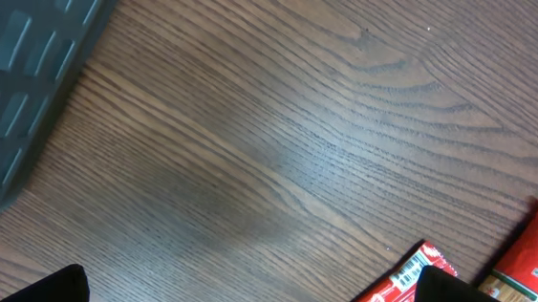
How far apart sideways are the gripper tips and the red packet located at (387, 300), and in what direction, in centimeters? 11.1 centimeters right
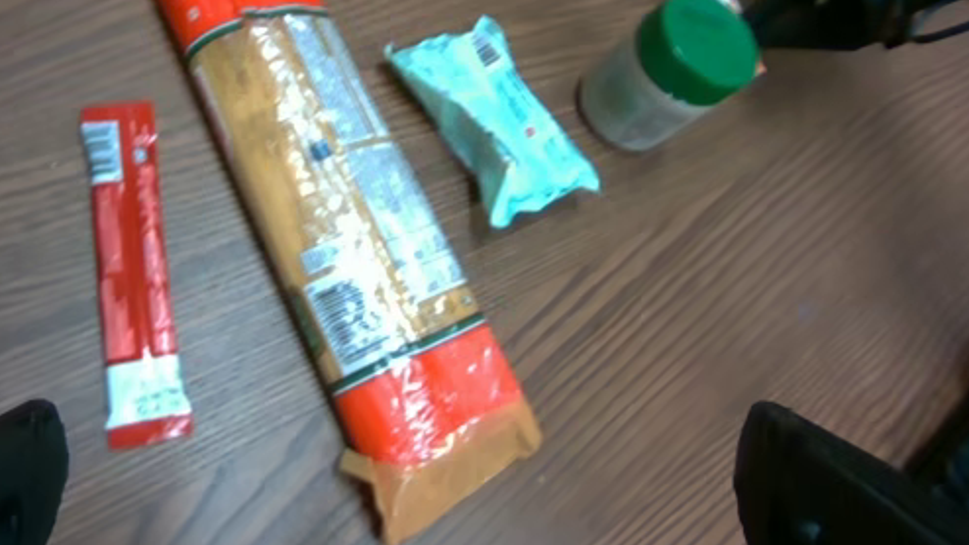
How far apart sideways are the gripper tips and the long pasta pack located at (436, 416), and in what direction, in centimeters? 2.0 centimeters right
